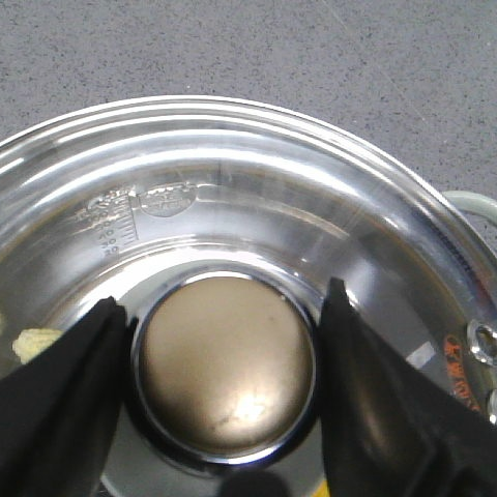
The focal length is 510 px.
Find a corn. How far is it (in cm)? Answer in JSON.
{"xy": [33, 343], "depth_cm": 21.8}
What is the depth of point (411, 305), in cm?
21.4
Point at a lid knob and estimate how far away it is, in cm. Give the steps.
Pixel: (224, 378)
Edges: (225, 278), (225, 458)
Span in pixels = 458 - 278 = 180 px
True span ≈ 3.7 cm
Depth = focal length * true span / span in pixels = 510 * 3.7 / 180 = 10.5 cm
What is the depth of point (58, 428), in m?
0.076
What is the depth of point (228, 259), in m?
0.250
